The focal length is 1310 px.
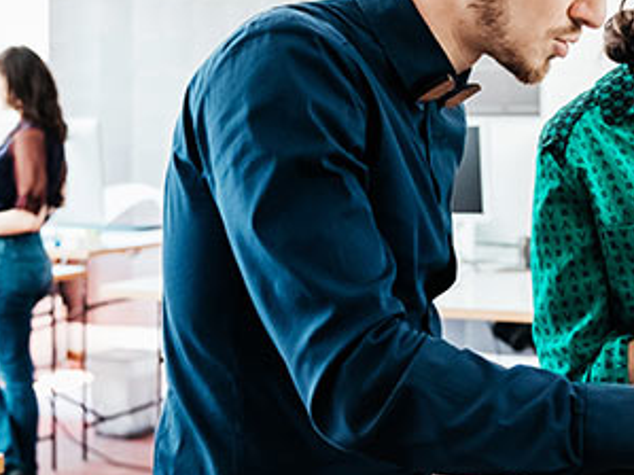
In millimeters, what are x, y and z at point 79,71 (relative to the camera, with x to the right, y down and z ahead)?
(-1396, -990, 7946)

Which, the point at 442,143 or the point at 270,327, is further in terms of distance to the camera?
the point at 442,143

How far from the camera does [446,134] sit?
125 centimetres

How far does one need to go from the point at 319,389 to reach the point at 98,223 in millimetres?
5070

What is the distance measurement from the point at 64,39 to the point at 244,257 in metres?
7.23

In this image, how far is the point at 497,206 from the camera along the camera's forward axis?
5.15 metres

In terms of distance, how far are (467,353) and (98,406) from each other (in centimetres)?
491

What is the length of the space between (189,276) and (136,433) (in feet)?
15.4

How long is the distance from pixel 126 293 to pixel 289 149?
3.85m

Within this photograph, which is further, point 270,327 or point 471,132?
point 471,132

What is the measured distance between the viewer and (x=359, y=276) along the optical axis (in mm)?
992

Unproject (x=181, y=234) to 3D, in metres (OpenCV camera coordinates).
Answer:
(-0.12, 0.00, 1.15)

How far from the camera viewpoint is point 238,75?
3.45ft

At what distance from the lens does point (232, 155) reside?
1.03 metres

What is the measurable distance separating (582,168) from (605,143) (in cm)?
5

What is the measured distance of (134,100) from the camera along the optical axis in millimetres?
7726

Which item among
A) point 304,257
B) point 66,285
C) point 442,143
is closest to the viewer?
point 304,257

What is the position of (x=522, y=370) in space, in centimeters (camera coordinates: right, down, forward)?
(16, 10, 103)

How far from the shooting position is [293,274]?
0.99m

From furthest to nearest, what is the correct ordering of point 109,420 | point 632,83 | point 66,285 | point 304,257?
1. point 66,285
2. point 109,420
3. point 632,83
4. point 304,257

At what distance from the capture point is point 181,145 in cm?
115

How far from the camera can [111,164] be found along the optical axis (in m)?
7.78

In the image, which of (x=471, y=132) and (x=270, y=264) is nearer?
(x=270, y=264)
